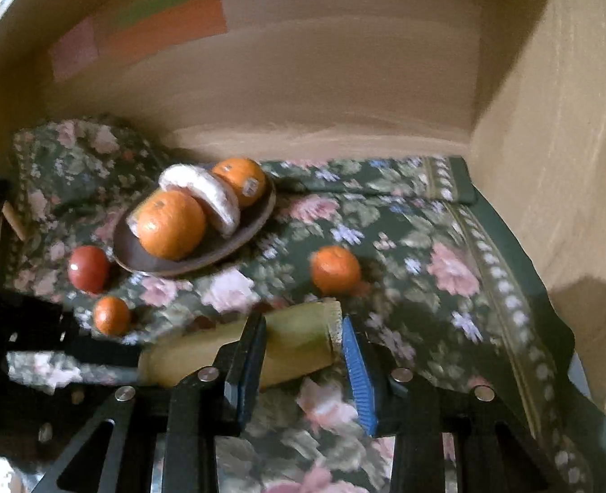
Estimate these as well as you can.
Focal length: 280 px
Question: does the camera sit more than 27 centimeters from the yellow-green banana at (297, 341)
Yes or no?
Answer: no

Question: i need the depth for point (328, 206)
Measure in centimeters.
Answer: 27.5 centimeters

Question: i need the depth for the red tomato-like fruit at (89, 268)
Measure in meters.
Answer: 0.195 meters

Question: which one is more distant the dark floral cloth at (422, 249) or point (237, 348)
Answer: the dark floral cloth at (422, 249)

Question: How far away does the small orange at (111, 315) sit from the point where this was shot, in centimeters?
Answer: 16.8 centimeters

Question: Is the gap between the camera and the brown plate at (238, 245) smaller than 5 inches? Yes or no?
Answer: no

